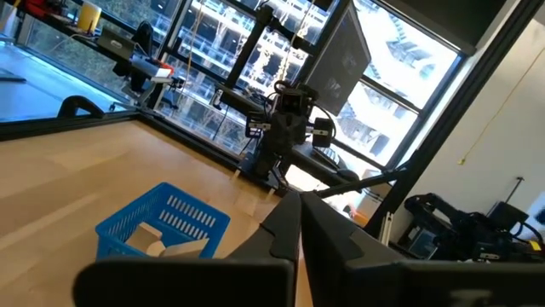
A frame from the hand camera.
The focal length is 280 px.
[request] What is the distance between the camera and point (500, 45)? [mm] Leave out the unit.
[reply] 684
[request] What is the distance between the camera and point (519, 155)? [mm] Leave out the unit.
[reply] 3083
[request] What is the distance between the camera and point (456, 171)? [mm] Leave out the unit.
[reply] 3191
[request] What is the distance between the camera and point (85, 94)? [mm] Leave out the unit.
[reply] 3135
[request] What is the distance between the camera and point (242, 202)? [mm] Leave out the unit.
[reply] 633
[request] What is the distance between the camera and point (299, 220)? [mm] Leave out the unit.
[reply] 78
